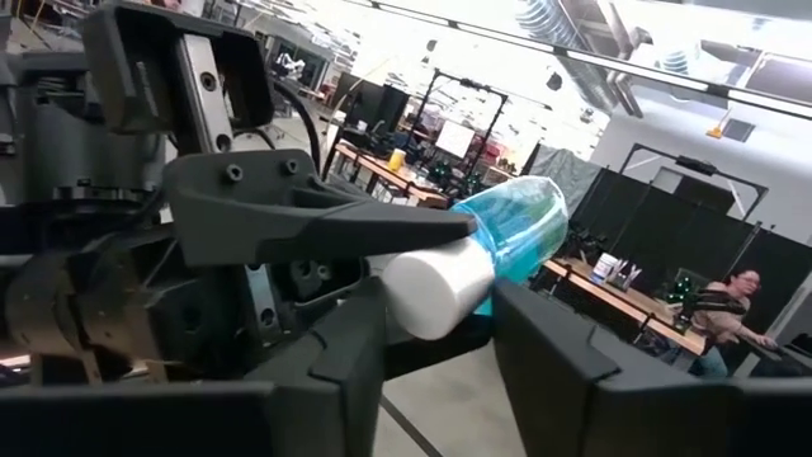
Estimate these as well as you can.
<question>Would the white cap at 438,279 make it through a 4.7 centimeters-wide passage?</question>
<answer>Yes</answer>
